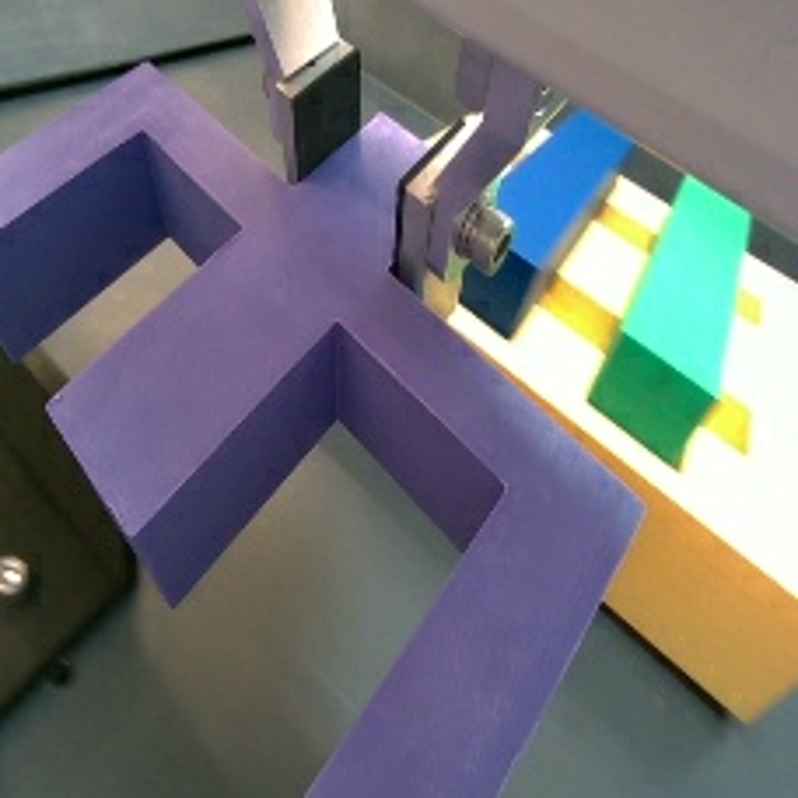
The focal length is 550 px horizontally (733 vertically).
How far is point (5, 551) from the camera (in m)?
0.178
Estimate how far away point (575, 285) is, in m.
0.269
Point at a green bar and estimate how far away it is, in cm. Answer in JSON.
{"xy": [663, 372], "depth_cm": 19.6}
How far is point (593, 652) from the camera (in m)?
0.216
